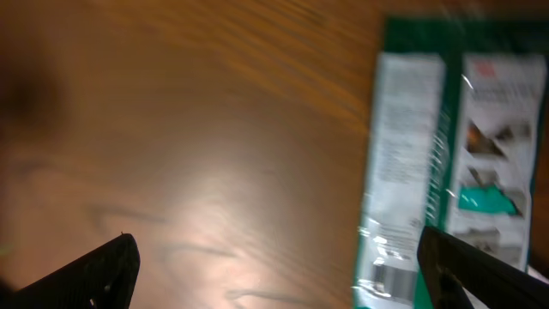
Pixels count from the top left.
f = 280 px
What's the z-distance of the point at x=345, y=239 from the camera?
286 millimeters.
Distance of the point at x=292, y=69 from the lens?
278 millimeters.
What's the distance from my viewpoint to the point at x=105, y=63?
311 millimeters.
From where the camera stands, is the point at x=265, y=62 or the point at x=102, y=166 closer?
The point at x=265, y=62.
